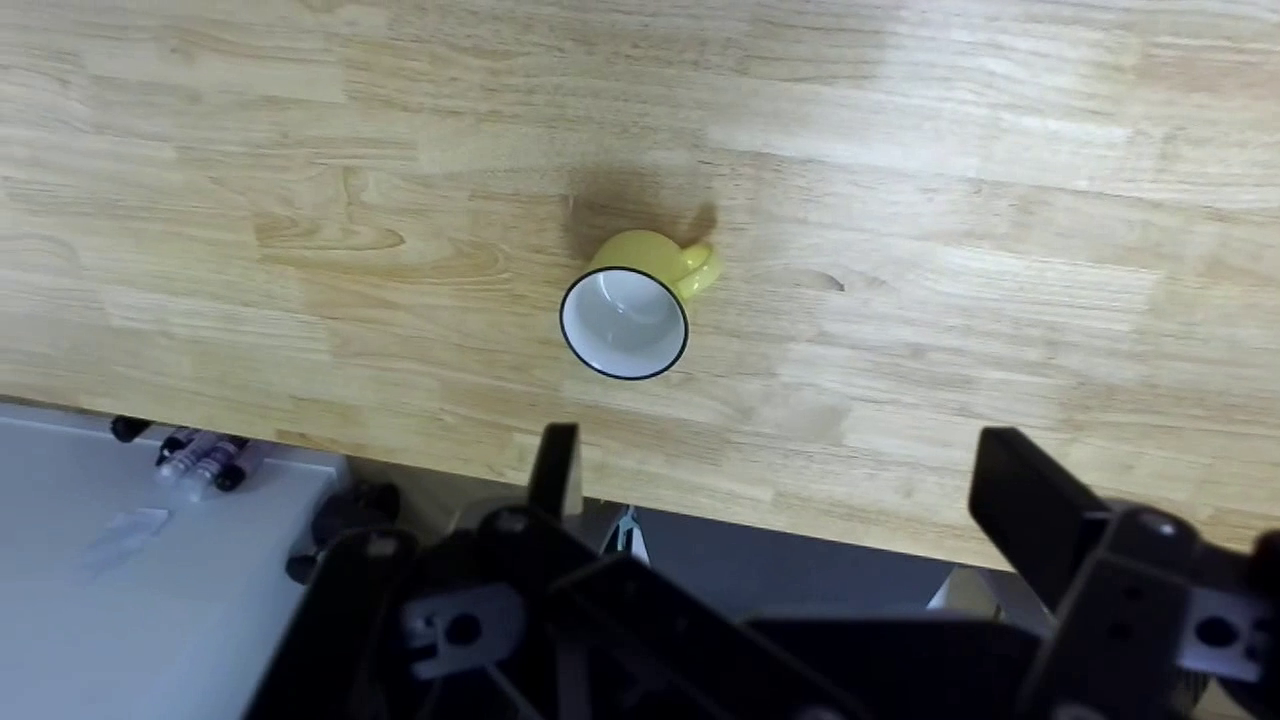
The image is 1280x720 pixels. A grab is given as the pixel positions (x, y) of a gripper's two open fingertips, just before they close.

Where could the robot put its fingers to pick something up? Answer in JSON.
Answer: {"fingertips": [[639, 218], [643, 288]]}

